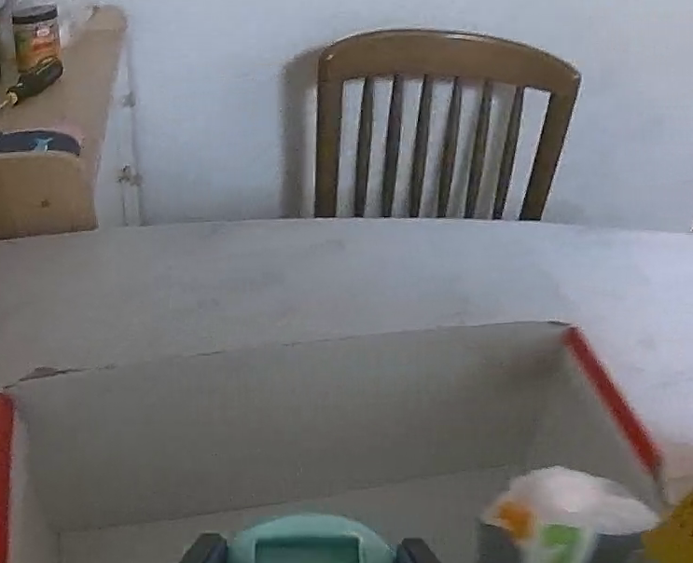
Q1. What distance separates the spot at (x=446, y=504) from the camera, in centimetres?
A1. I'd estimate 35.5 centimetres.

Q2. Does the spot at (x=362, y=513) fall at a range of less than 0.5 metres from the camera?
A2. yes

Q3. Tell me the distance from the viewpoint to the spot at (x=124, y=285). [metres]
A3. Estimated at 0.493 metres.

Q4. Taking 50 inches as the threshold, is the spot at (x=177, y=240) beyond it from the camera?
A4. no

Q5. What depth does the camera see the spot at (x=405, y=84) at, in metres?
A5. Estimated at 1.100 metres.

